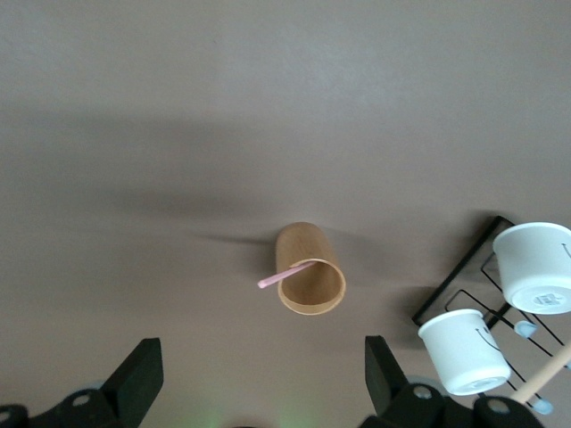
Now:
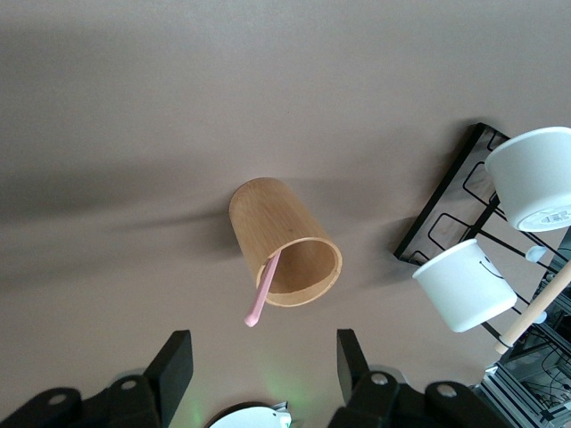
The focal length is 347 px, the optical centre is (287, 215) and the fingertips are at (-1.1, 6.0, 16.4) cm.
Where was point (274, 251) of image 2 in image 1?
[294, 263]
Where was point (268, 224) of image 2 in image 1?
[297, 247]
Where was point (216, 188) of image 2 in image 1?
[270, 223]
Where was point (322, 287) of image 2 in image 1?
[328, 306]
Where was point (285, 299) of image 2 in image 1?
[298, 307]
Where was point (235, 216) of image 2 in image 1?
[279, 243]
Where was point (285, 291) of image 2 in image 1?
[299, 302]
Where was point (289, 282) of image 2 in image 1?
[306, 298]
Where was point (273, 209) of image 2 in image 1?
[304, 240]
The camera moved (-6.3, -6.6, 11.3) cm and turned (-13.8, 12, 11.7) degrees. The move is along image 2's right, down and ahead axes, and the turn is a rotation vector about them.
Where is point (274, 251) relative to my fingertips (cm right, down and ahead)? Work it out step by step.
In image 1: (294, 263)
Lens distortion: small
Without the rotation = (294, 263) rotated by (13.8, -12, -11.7) degrees = (222, 184)
Parallax in y = 184 − 251 = -67 px
Pixels from centre = 184 − 215 = -31 px
Depth = (focal length × move down − pixels from centre × move ahead) / parallax = (347 × (-6.6) − (-31) × 11.3) / (-67) = (-2290.2 − (-350.3)) / (-67) = -1939.9 / (-67) = 29.0 cm
Right of the camera = (x − centre x) × depth / focal length = (274 − 287) × 29.0 / 347 = -1.1 cm
Down from the camera = (y − centre y) × depth / focal length = (251 − 215) × 29.0 / 347 = 3.0 cm
Offset = (right, down, depth) − fingertips = (-1.1, 3.0, 29.0) − (-1.1, 6.0, 16.4) = (0.0, -3.0, 12.6) cm
Would closing now pinch that exact spot? no
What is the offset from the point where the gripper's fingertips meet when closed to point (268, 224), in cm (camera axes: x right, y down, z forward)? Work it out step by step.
In image 1: (297, 247)
Lens distortion: small
Without the rotation = (297, 247) rotated by (13.8, -12, -11.7) degrees = (221, 168)
Parallax in y = 168 − 224 = -56 px
Pixels from centre = 168 − 215 = -47 px
Depth = (focal length × move down − pixels from centre × move ahead) / parallax = (347 × (-6.6) − (-47) × 11.3) / (-56) = (-2290.2 − (-531.1)) / (-56) = -1759.1 / (-56) = 31.4 cm
Right of the camera = (x − centre x) × depth / focal length = (268 − 287) × 31.4 / 347 = -1.7 cm
Down from the camera = (y − centre y) × depth / focal length = (224 − 215) × 31.4 / 347 = 0.8 cm
Offset = (right, down, depth) − fingertips = (-1.7, 0.8, 31.4) − (-1.1, 6.0, 16.4) = (-0.6, -5.2, 15.0) cm
Would closing now pinch that exact spot? no
